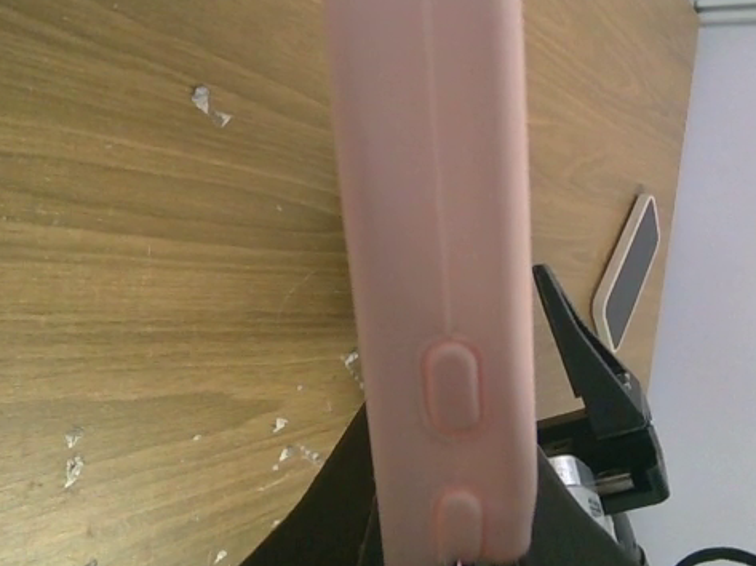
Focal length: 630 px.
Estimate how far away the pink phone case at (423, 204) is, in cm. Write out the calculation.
Real span ≈ 1.4 cm
Edge pixels: (343, 208), (528, 199)
Apparent span = √((528 - 343)² + (208 - 199)²) = 185 px
Distance = focal length × real span / apparent span = 630 × 1.4 / 185 = 4.8 cm
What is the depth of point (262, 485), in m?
0.258
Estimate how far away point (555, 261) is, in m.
0.475
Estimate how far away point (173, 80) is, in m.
0.206
